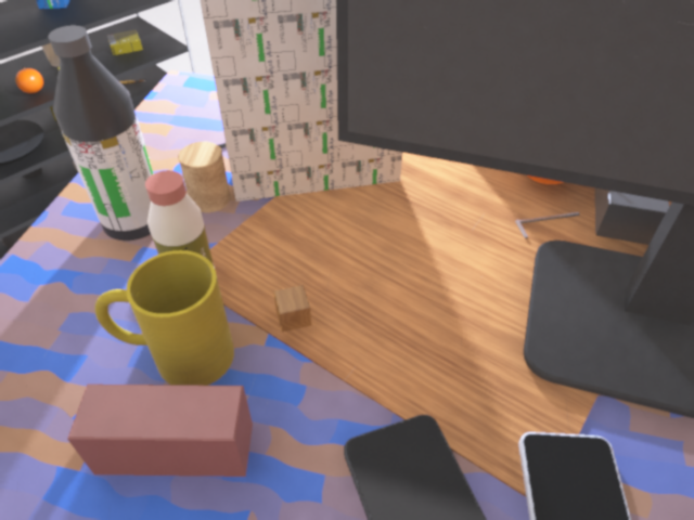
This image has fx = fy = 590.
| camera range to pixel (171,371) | 47.3cm. |
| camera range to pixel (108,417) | 40.7cm. |
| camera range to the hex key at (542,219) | 62.7cm. |
